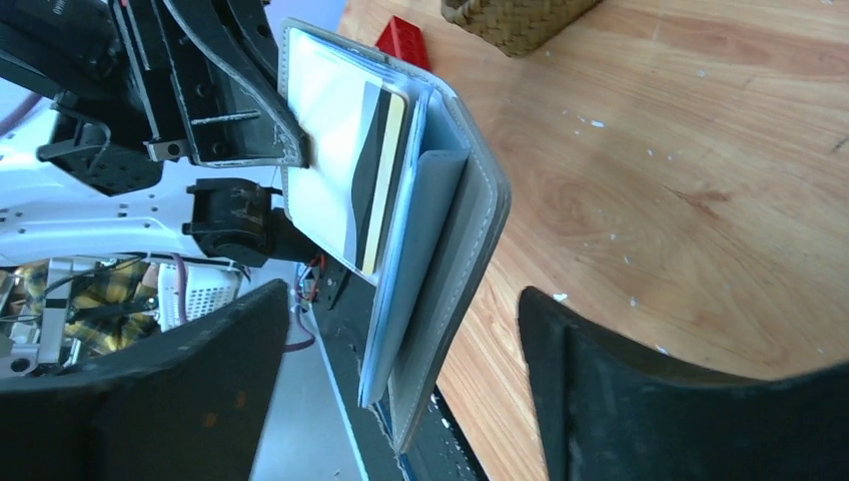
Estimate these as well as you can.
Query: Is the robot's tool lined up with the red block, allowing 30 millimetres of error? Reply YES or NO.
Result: NO
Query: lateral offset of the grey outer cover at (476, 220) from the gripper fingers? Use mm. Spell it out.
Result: right by nineteen millimetres
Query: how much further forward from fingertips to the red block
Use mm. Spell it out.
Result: three hundred twelve millimetres
